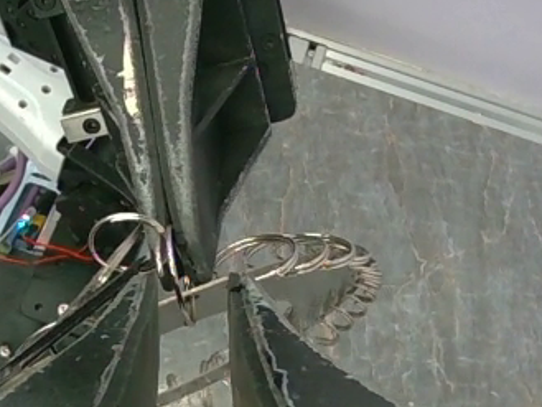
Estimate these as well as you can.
**When you look at this photo, can you tell me which of the two, the surface at (101, 172) or the surface at (374, 241), is positioned farther away from the camera that took it?
A. the surface at (374, 241) B. the surface at (101, 172)**
A

**For the surface at (2, 323) and the surface at (201, 167), whose distance to the camera is larger?
A. the surface at (201, 167) B. the surface at (2, 323)**
B

**Compute the depth of the surface at (424, 252) in camera coordinates.
A. 0.172 meters B. 0.634 meters C. 0.330 meters**
B

**Give me the range from the camera to the surface at (297, 200).
A. 0.631 meters B. 0.288 meters C. 0.427 meters**
A

